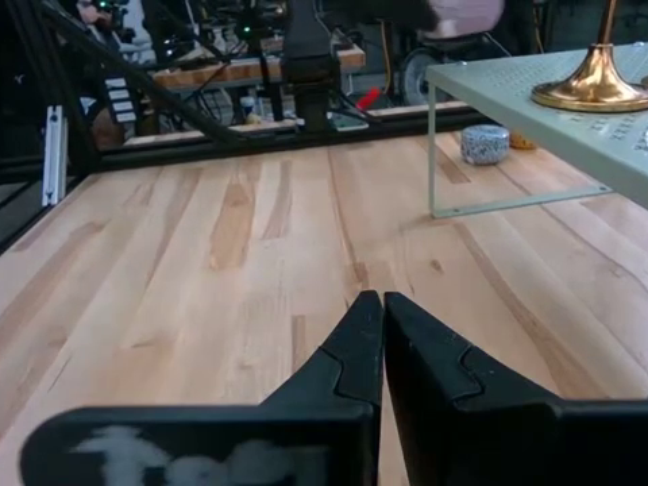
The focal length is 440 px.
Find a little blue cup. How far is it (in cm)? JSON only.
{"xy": [485, 142], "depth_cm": 55.6}
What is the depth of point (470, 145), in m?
0.567
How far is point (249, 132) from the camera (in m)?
0.709
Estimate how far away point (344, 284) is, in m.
0.371
